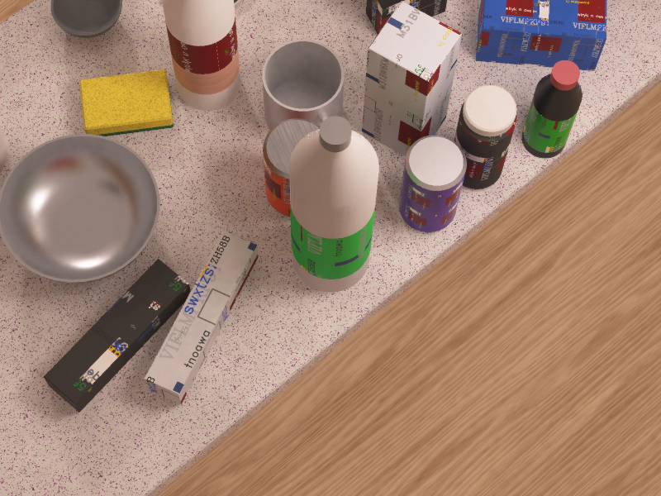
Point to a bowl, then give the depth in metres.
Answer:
[78, 208], 1.654 metres

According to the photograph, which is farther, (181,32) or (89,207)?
(89,207)

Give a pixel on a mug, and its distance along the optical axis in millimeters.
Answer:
(302, 83), 1720 millimeters

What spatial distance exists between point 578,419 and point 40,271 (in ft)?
4.01

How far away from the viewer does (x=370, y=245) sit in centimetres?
158.3

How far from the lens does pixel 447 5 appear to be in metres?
1.77

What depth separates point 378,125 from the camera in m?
1.66

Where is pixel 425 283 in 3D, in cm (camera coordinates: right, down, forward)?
(17.0, 6.4, 261.0)

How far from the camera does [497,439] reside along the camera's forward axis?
2.50m

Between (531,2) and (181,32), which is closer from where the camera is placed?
(181,32)

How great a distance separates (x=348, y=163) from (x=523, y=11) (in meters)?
0.41

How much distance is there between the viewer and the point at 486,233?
104.29 inches

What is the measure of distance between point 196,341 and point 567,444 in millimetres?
1116

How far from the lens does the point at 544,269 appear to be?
2623 millimetres

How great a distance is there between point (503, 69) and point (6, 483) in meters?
0.74

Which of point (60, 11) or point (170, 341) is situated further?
point (60, 11)

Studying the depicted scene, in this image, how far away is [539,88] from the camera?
1594 mm

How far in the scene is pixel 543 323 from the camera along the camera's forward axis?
258.5 cm

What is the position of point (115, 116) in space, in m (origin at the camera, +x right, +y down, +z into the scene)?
(-0.248, -0.151, 1.676)
